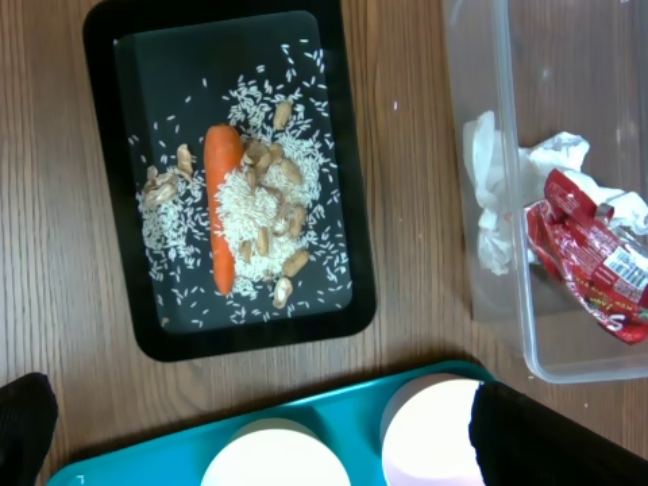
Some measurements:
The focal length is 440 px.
the black tray at (150, 66) offset from gripper (L/R) (cm): left: 9.1
planar TCP move to the teal tray at (342, 412) (cm): right: 6.7; down: 22.6
forward fingertip travel left to the black tray at (150, 66) (cm): 30.5
fingertip distance (the carrot) (cm): 25.8
the red wrapper left/right of gripper: right
vertical error from the tool axis to the black tray at (150, 66), wrist view (cm): up: 4.6
fingertip plane to the teal tray at (342, 412) (cm): 20.6
the red wrapper z distance from camera (cm): 30.3
